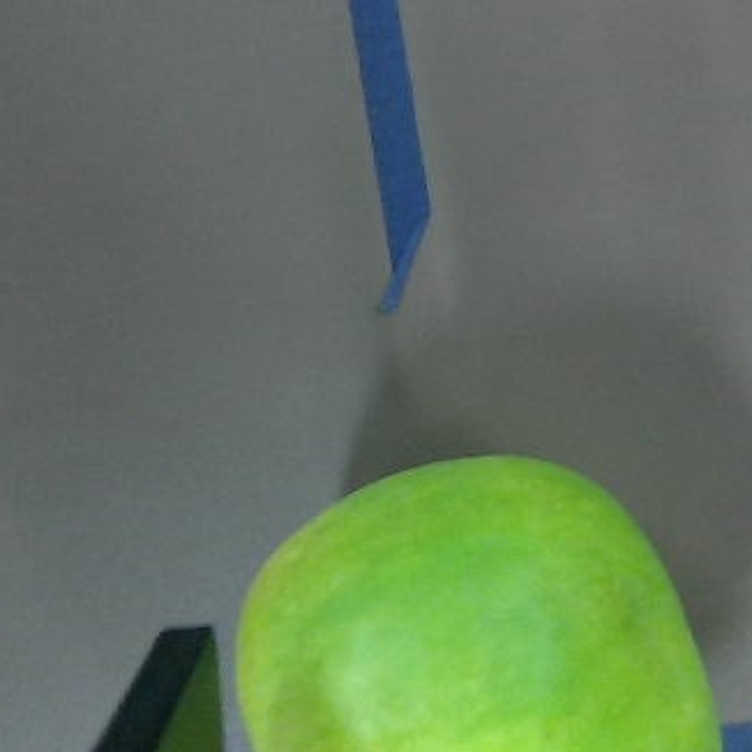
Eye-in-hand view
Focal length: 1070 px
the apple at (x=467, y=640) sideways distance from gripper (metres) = 0.011 to the left
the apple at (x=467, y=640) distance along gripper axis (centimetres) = 1.3
